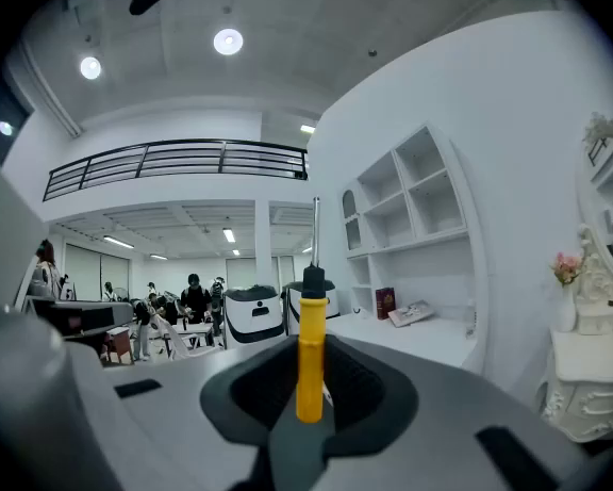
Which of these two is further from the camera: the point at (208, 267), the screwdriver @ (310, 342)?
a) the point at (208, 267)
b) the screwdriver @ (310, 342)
a
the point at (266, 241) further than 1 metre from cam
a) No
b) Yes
b
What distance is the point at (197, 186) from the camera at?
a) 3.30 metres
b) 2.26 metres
b
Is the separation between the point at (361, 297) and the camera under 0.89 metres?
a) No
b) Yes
a
